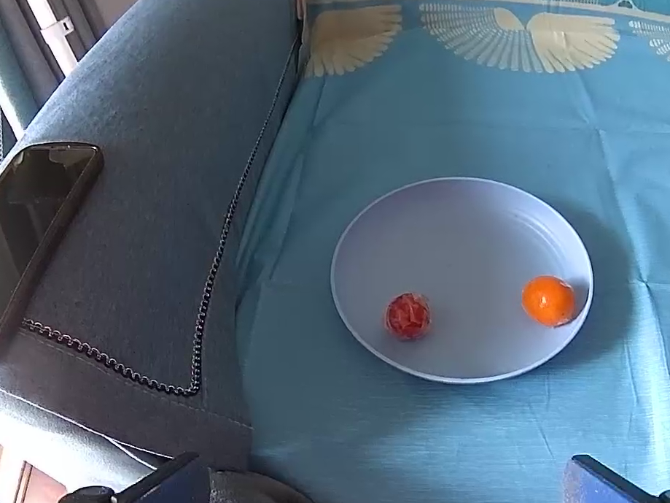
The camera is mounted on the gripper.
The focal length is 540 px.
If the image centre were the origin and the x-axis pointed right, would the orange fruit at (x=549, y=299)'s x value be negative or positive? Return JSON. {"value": "positive"}
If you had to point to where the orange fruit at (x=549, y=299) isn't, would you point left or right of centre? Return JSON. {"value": "left"}
